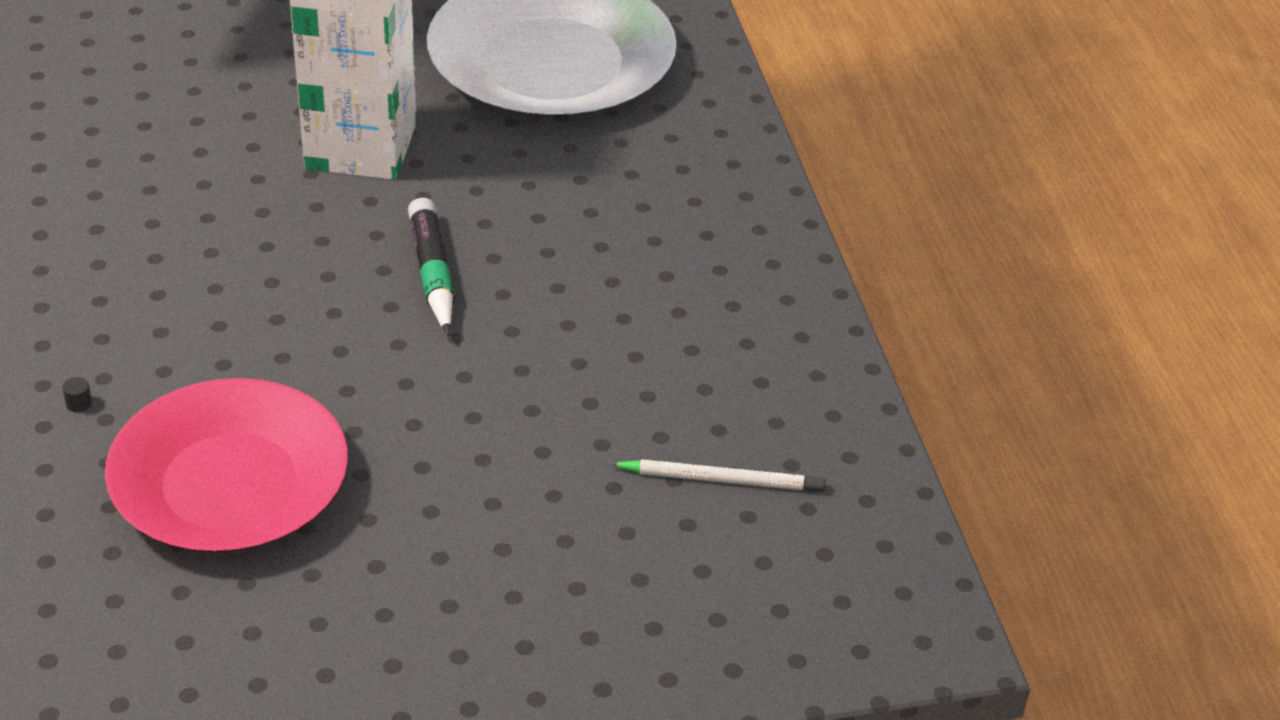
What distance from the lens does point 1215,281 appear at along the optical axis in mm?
2465

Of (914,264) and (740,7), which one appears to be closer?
(914,264)

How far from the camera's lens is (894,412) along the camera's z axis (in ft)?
4.425

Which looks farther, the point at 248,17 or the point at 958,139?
the point at 958,139

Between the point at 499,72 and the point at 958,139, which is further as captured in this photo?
the point at 958,139

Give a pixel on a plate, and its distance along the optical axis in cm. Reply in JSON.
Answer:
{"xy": [551, 51], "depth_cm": 161.5}

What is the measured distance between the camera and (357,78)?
144.4 centimetres

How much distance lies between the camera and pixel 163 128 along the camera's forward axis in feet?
5.028

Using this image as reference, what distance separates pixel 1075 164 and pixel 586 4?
112.5 centimetres

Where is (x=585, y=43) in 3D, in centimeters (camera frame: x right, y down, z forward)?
(-4.2, -24.1, 162.4)

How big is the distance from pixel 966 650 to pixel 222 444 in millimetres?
463

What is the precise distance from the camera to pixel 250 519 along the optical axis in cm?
125.5

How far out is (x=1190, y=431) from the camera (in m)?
2.282

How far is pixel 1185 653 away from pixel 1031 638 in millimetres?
148

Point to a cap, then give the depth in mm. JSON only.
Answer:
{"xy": [77, 394], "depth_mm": 1310}

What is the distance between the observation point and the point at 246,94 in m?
1.566

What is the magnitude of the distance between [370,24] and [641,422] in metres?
0.327

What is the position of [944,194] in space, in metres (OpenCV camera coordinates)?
(0.366, -0.199, 2.563)

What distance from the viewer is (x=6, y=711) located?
1.152 m
